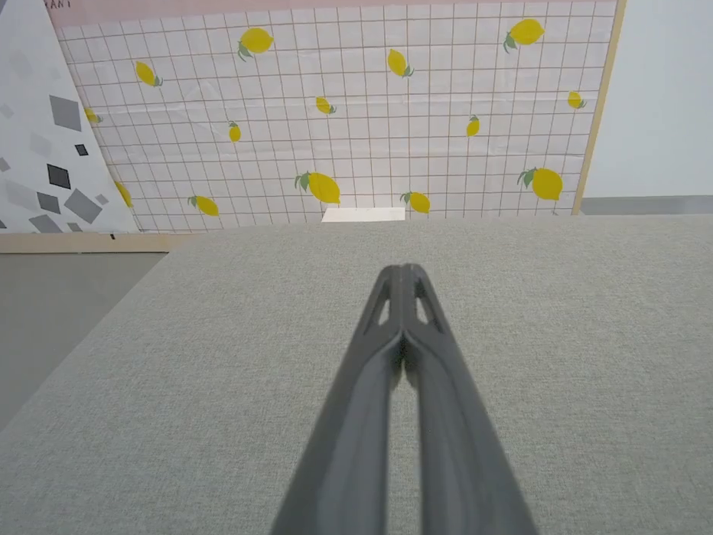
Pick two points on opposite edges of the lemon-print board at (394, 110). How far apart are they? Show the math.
True size ≈ 123.7 cm
Edge pixels: (85, 110), (600, 110)
Size in the image = 600 - 85 = 515 px
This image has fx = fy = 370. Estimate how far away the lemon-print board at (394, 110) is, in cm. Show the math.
Distance = focal length * true size / size in the image = 370 * 123.7 / 515 = 88.9 cm
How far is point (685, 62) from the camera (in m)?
0.961
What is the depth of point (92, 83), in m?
0.853
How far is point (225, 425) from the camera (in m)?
0.252
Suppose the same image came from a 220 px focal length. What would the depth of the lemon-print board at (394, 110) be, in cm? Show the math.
Distance = focal length * true size / size in the image = 220 * 123.7 / 515 = 52.8 cm
